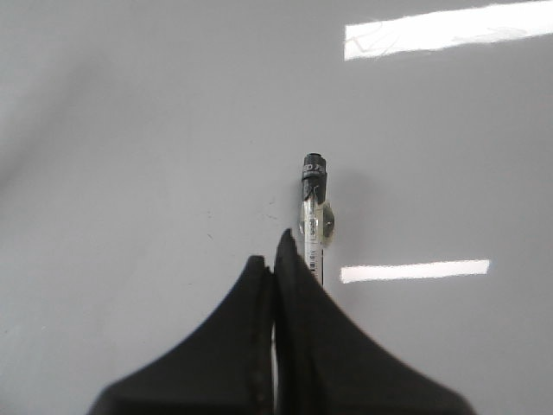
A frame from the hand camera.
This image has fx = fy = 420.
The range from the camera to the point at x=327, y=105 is 39.5 cm.
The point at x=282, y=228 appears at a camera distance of 36.8 cm.
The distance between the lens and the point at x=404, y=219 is 36.2 cm.
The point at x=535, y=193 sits 36.0 cm from the camera.
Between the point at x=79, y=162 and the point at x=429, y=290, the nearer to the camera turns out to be the point at x=429, y=290.
